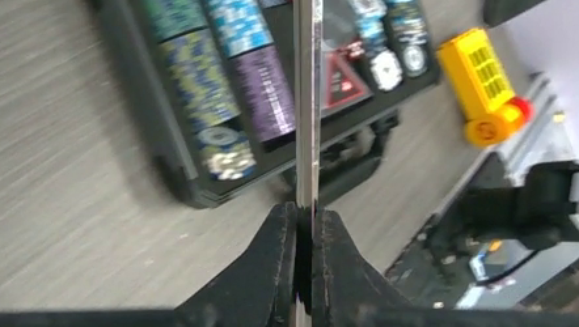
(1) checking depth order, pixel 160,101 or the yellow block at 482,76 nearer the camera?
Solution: Pixel 160,101, by the look of it.
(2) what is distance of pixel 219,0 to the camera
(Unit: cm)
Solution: I'd say 42.0 cm.
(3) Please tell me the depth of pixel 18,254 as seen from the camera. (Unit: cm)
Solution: 37.6 cm from the camera.
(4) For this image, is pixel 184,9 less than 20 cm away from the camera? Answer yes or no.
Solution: no
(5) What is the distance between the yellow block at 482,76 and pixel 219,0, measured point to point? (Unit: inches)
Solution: Just about 15.6 in.
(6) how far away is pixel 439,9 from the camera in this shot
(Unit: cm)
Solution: It's 71.0 cm away.
